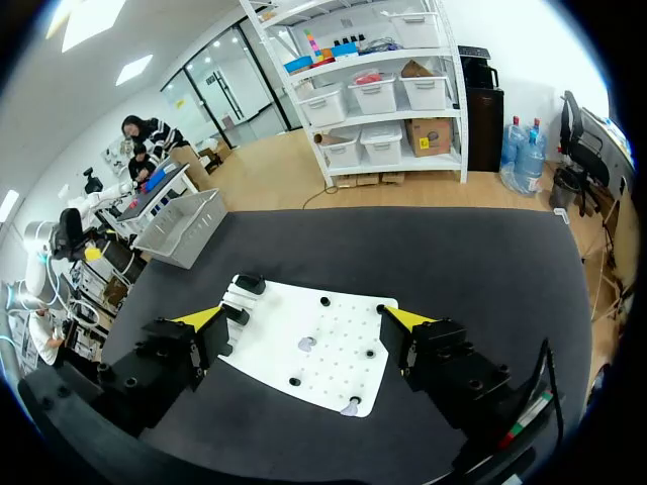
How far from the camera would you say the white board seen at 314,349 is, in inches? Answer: 9.9 inches
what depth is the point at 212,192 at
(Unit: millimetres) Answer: 569 millimetres
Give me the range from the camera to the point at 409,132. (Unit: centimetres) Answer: 140.2 centimetres
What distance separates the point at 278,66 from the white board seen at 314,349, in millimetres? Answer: 1594 millimetres
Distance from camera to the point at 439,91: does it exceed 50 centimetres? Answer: Yes
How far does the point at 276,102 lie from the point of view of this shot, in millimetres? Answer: 3143 millimetres
